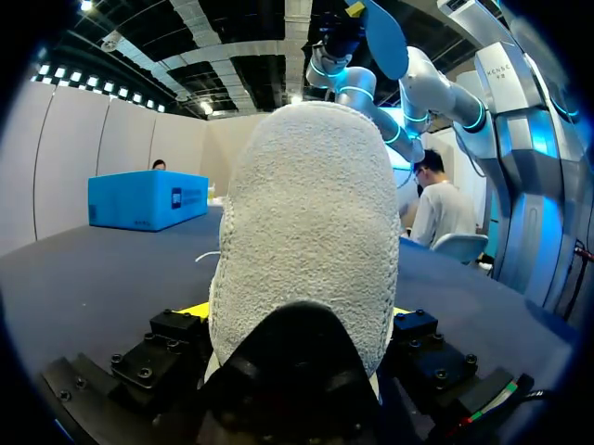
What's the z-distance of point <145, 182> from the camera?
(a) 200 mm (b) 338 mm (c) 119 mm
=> (b)
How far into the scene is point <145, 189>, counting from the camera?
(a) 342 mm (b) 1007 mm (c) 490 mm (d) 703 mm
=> (a)
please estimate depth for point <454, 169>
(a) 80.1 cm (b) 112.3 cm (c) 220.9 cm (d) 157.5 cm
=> (c)
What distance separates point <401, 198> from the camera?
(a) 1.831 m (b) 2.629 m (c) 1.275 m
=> (a)
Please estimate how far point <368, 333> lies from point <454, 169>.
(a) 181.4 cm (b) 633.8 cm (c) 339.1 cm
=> (c)
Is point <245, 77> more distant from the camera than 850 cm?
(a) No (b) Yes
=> (a)
